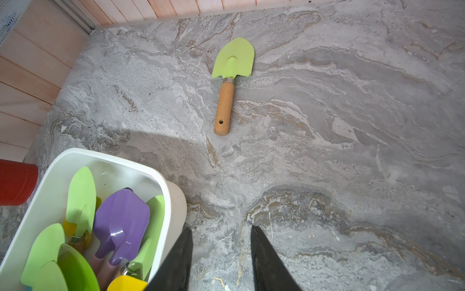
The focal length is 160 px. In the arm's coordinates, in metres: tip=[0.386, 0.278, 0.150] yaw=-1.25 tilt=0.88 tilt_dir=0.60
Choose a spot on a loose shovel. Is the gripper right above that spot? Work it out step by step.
Loose shovel: pixel (228, 83)
Going straight down, the gripper lands at: (255, 222)
Offset right in the image: about -0.027 m
Offset up in the image: about 0.190 m
Image right, in the arm's axes = (cos(yaw), sin(yaw)) = (cos(-1.25), sin(-1.25)) = (0.315, -0.949)
Image up, in the arm's axes = (-sin(yaw), cos(yaw)) = (0.949, 0.315)
Move = offset right * image right + offset up * image up = -0.027 * (0.315, -0.949) + 0.190 * (0.949, 0.315) = (0.172, 0.085) m
Goal = tip + move = (0.386, 0.278) + (0.172, 0.085) = (0.558, 0.363) m
Distance to move = sqrt(0.172^2 + 0.085^2) = 0.192 m
Lined up (within 0.02 m)? 0.192 >= 0.02, so no
